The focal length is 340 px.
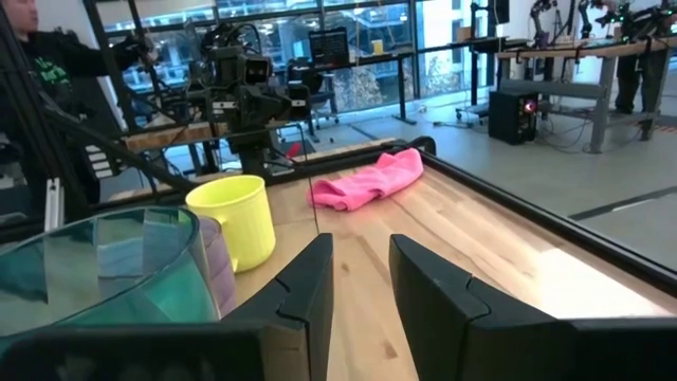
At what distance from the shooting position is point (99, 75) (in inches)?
74.47

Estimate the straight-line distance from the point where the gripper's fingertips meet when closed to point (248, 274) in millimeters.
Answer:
310

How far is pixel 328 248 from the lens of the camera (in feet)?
0.308

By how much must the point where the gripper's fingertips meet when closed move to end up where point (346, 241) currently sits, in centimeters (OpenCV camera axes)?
(0.3, 5.9, 40.2)

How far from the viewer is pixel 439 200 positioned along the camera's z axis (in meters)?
0.594

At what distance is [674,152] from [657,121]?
0.735m

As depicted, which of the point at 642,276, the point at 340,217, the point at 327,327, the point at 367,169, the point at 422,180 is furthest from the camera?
the point at 367,169

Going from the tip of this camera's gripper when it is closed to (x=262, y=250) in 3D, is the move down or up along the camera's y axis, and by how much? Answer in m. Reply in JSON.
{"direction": "down", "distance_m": 0.051}

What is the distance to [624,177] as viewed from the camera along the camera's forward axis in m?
2.475

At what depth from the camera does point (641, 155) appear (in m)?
2.774

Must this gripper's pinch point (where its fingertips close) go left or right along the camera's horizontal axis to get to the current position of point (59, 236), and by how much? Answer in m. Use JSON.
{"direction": "left", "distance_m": 0.185}

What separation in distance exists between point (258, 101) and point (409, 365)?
0.439m

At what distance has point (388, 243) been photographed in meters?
0.491

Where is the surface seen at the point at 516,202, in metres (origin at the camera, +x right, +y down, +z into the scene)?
(0.275, 0.020, 0.524)

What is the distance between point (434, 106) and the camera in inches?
186.15

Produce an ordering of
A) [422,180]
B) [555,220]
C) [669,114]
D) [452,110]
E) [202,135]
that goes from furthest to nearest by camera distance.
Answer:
1. [452,110]
2. [669,114]
3. [202,135]
4. [422,180]
5. [555,220]

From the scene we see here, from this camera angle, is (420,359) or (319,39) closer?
(420,359)

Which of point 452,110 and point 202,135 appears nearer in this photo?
point 202,135

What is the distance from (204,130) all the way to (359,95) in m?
3.165

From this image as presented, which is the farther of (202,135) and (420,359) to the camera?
(202,135)

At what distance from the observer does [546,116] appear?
3767 mm

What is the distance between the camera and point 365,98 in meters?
4.574

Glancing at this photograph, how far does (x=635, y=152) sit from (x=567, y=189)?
1.004 metres

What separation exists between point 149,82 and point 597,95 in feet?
11.208

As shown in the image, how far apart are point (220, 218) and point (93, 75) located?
81.17 inches

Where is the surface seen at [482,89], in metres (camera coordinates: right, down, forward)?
(1.899, -1.304, 4.465)

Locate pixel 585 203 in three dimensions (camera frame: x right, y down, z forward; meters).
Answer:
(1.615, 0.093, 2.215)
